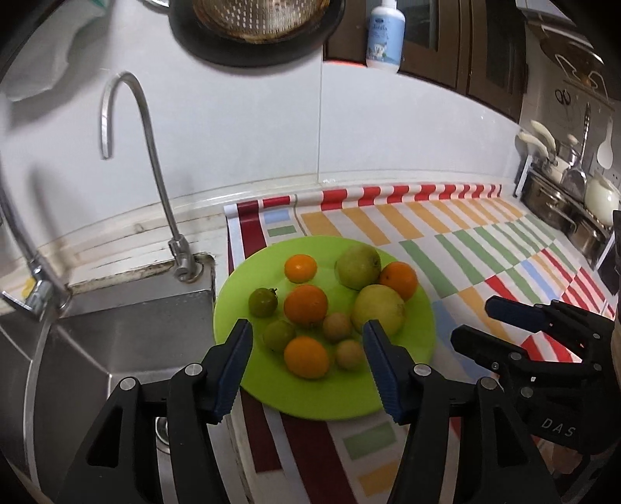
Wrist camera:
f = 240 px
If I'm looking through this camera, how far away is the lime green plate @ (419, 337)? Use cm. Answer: approx. 20.2 centimeters
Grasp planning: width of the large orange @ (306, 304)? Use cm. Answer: approx. 3.9 centimeters
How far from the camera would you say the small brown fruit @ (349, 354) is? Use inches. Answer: approx. 7.1 inches
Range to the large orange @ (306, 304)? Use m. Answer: approx. 0.208 meters
